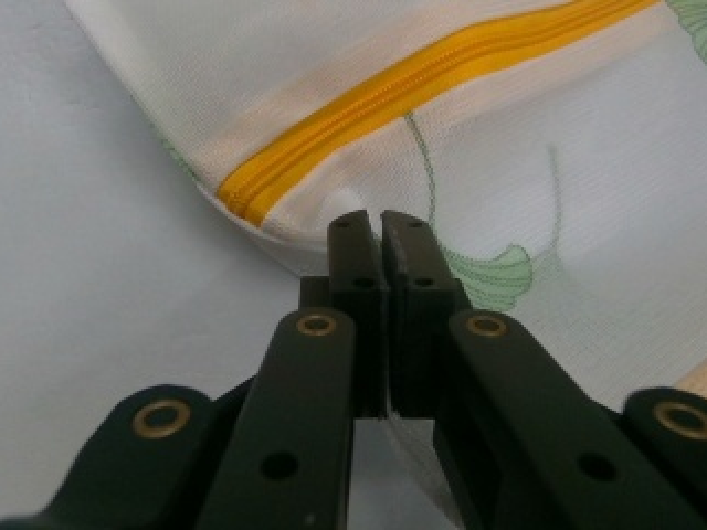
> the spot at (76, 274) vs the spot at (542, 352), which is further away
The spot at (76, 274)
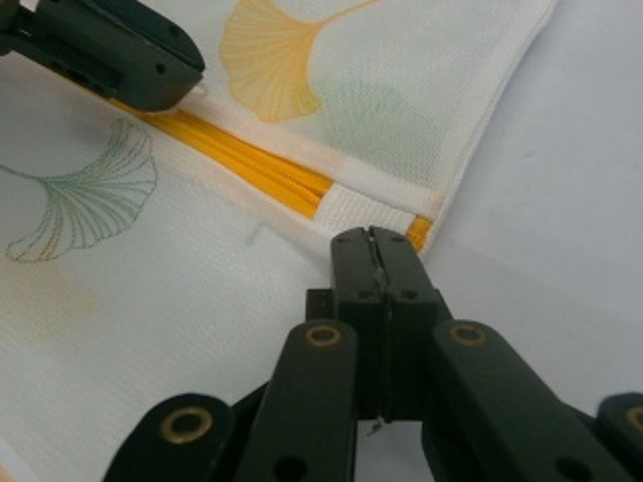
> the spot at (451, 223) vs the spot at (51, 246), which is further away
The spot at (51, 246)
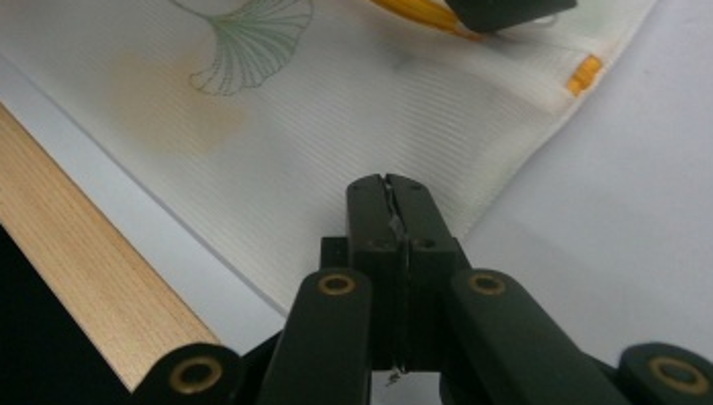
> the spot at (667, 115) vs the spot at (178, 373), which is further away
The spot at (667, 115)
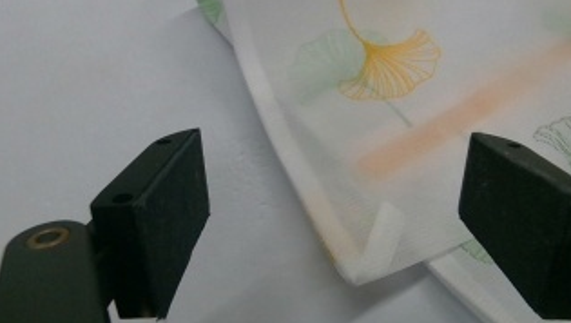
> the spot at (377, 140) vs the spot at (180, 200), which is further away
The spot at (377, 140)
